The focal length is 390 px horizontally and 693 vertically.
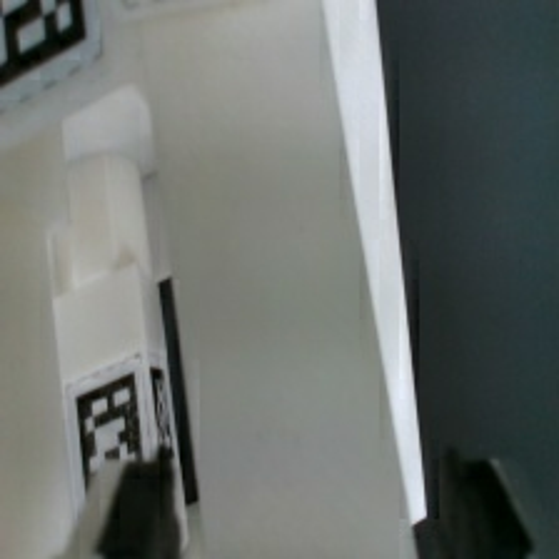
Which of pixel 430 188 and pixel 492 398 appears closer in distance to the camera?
pixel 430 188

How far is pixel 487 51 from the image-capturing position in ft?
0.546

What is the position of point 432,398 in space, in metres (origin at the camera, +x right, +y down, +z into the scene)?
(0.079, 0.036, 0.208)

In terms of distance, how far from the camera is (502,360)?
20.6 cm

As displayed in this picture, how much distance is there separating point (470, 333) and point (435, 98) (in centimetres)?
7.3

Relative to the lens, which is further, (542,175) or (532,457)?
(532,457)

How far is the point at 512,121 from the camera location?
0.574 feet

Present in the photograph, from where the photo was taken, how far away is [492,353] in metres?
0.204

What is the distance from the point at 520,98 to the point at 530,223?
36mm

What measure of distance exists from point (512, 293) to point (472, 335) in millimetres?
22

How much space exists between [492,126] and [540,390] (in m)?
0.093

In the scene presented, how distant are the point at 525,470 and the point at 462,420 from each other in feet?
0.147

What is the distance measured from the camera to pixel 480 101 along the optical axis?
0.172 metres

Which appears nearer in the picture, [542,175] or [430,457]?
[542,175]

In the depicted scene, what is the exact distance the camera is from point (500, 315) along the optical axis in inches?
7.85

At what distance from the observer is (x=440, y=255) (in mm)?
189

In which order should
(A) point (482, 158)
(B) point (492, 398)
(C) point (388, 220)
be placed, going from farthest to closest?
(B) point (492, 398) > (A) point (482, 158) > (C) point (388, 220)

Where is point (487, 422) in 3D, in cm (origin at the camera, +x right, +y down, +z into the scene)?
(11.1, 4.5, 21.5)

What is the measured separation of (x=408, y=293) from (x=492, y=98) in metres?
0.060

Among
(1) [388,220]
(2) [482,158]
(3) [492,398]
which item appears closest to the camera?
(1) [388,220]

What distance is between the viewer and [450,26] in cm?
16.3

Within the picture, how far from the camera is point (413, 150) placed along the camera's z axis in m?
0.175

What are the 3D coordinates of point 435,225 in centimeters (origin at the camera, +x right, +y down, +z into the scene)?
(7.1, -1.3, 18.4)
